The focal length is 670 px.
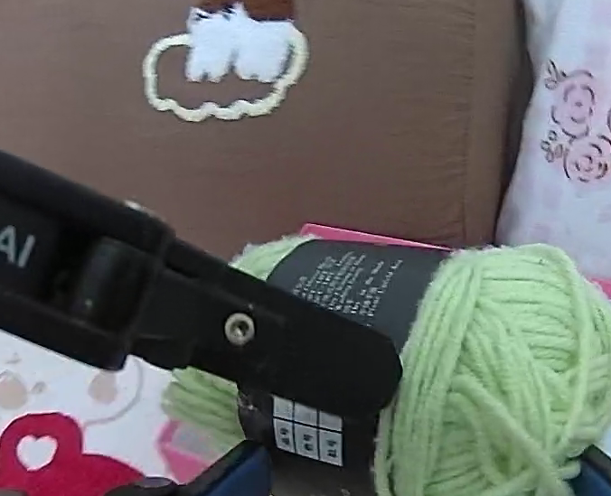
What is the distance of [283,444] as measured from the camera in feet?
0.469

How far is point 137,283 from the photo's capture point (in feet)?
0.262

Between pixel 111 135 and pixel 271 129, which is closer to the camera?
pixel 271 129

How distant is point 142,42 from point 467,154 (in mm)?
278

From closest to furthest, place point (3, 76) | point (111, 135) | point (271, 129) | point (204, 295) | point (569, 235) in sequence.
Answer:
1. point (204, 295)
2. point (569, 235)
3. point (271, 129)
4. point (111, 135)
5. point (3, 76)

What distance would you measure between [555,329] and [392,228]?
1.201 ft

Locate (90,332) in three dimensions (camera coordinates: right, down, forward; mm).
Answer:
(-26, 9, 76)

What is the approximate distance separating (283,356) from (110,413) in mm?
429

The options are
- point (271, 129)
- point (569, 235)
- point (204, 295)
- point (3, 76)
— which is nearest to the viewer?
point (204, 295)

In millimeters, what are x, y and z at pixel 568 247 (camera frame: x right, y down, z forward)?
(173, -2, 423)

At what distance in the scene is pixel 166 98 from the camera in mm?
513

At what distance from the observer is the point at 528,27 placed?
0.434 metres

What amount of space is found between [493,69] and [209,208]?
23.9 centimetres

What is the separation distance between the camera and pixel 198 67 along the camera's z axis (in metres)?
0.494

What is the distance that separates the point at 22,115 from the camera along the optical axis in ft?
1.968

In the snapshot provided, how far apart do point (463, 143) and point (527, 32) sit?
9.8 centimetres

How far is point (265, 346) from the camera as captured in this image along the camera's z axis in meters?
0.116

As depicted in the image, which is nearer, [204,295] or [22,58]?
[204,295]

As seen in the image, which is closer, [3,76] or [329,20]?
[329,20]

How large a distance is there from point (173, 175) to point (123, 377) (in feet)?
0.548

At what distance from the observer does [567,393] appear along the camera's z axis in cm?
9.8

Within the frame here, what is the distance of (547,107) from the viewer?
1.328ft

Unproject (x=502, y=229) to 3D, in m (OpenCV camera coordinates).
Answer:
(0.143, -0.015, 0.477)
